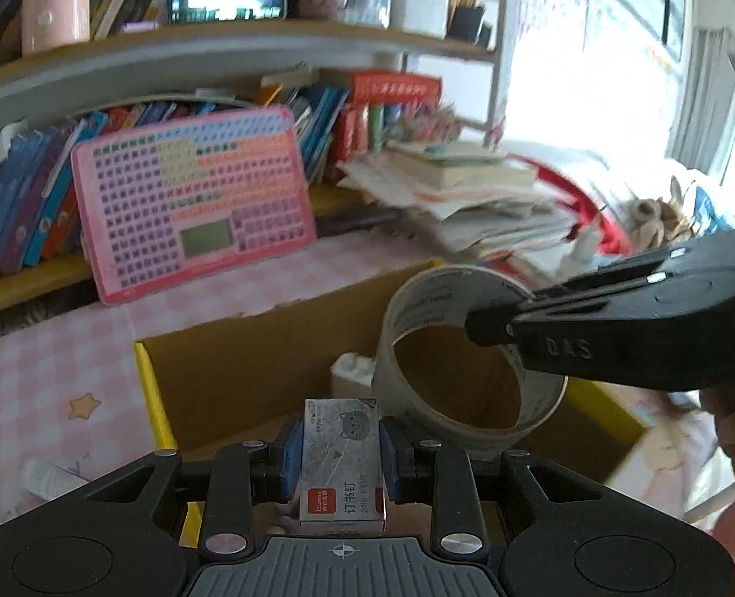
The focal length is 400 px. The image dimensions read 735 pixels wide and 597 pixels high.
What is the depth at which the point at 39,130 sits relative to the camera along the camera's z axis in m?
0.37

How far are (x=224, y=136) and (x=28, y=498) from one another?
0.49 m

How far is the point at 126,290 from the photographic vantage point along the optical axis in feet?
1.46

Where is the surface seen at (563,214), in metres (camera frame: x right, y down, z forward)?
(0.339, -0.149, 0.629)

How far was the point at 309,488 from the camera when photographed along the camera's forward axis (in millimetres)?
116

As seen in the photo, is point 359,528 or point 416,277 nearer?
point 359,528

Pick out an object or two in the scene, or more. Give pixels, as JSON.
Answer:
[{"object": "window", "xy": [586, 66]}]

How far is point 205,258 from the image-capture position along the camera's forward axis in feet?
1.65

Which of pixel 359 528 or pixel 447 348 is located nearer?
pixel 359 528

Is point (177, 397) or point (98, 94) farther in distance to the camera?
point (98, 94)

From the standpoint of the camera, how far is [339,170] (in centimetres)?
67.8

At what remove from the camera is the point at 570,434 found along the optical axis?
0.787ft

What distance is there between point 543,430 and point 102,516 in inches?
11.03

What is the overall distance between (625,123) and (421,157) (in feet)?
6.09

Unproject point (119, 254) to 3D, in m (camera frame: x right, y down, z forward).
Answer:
(-0.310, -0.062, 0.435)

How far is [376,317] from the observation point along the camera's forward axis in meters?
0.32

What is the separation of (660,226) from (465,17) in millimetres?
1276

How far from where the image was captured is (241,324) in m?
0.26
